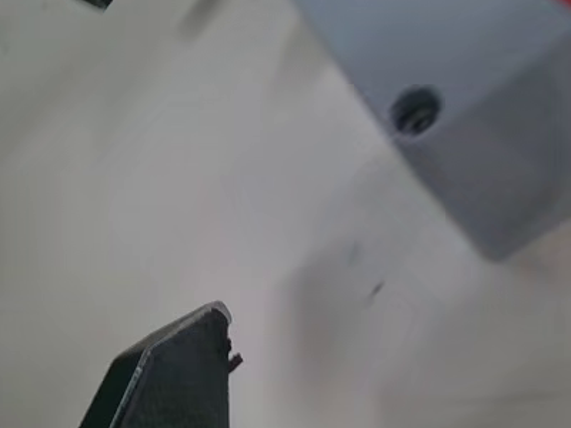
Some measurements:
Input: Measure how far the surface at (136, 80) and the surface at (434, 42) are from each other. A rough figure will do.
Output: Around 129 mm.
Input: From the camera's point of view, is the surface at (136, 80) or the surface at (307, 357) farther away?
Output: I'd go with the surface at (136, 80).
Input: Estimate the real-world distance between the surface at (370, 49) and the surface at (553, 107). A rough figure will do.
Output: roughly 28 mm
